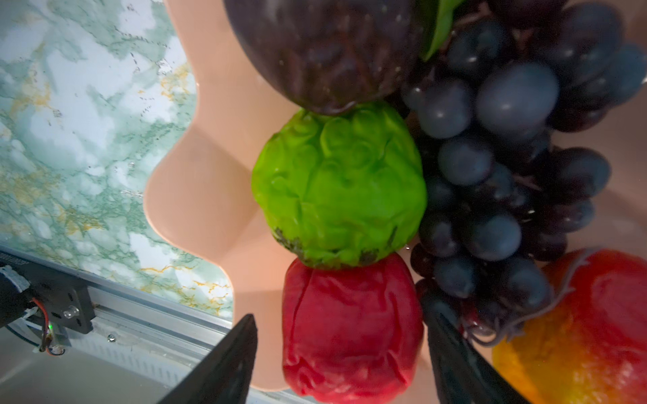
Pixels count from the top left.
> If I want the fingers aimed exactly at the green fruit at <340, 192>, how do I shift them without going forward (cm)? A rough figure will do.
Right: 0 cm; up: 6 cm
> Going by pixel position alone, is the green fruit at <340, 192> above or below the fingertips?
Above
